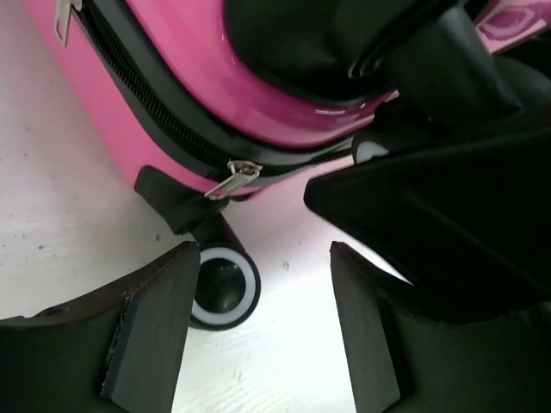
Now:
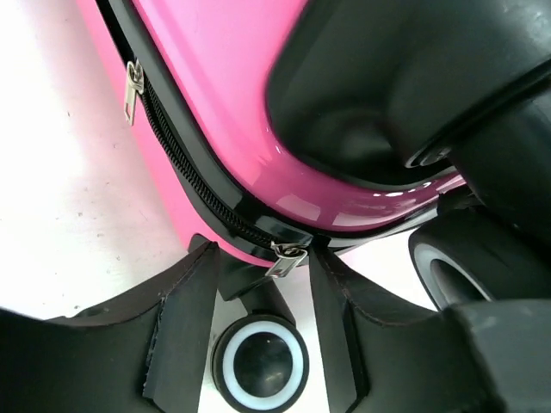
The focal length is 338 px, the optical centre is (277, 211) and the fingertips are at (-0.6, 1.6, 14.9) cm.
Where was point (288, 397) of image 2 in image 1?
[244, 311]
